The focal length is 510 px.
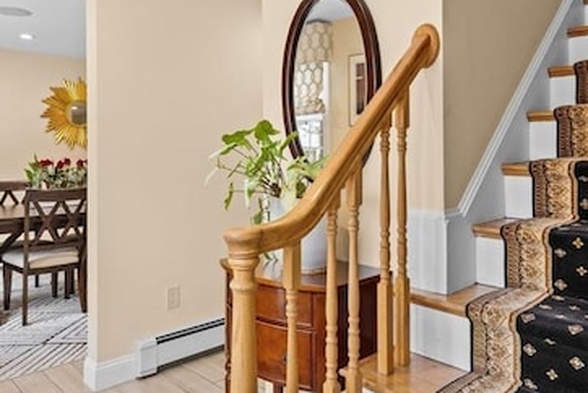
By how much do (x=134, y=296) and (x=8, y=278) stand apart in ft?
6.50

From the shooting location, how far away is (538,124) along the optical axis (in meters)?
2.05

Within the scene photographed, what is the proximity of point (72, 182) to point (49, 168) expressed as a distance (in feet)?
0.81

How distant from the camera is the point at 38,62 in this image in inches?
228

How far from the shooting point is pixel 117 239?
2.90 metres

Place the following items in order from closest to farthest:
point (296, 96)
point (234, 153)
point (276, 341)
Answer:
1. point (276, 341)
2. point (296, 96)
3. point (234, 153)

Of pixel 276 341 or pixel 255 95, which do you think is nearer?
pixel 276 341

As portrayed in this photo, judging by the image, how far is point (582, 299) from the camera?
1.54 metres

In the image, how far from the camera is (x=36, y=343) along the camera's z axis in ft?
11.6

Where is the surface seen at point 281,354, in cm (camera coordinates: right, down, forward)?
(-4, 53, 179)

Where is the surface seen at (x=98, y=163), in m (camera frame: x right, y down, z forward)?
(-1.06, -0.19, 2.79)

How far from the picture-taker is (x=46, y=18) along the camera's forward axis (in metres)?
4.24

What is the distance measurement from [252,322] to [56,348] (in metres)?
2.87

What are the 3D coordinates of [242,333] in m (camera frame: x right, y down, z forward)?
(-0.11, 0.28, 1.09)

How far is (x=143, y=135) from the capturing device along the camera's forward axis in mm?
2976

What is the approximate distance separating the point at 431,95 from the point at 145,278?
80.9 inches

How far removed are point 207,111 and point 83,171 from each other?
1851 mm

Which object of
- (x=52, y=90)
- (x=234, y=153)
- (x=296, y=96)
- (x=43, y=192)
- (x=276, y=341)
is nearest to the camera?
(x=276, y=341)

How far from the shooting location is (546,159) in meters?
1.89

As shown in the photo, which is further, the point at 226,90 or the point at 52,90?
the point at 52,90

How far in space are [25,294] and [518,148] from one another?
352 centimetres

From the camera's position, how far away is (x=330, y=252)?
4.32 ft

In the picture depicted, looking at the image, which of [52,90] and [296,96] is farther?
[52,90]
